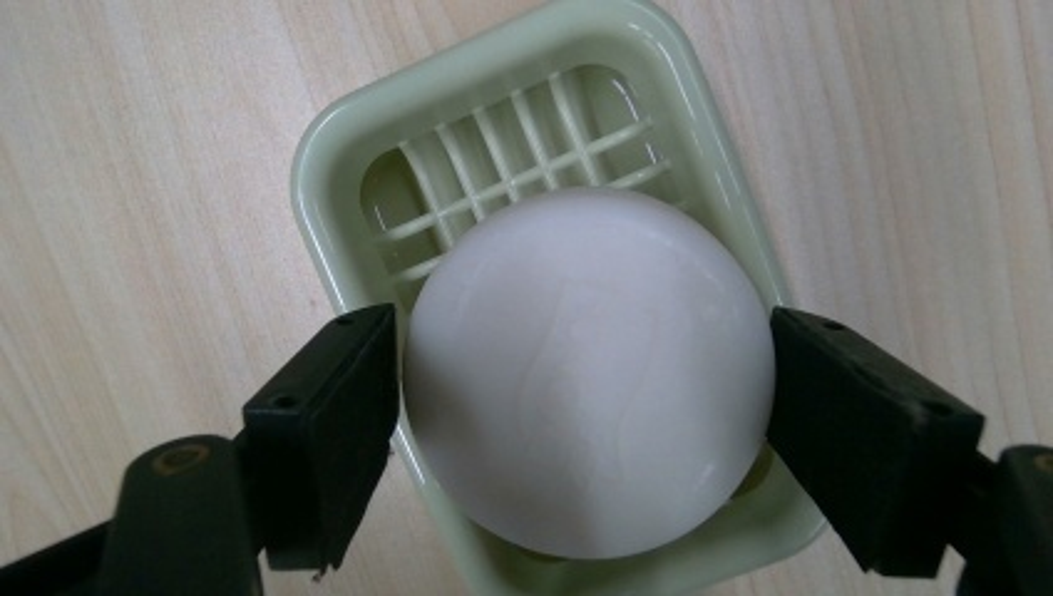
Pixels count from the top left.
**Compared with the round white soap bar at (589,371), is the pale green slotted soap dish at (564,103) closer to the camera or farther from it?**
farther

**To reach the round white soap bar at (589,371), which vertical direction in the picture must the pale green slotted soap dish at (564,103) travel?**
down

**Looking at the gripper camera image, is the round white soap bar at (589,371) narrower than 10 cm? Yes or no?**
yes

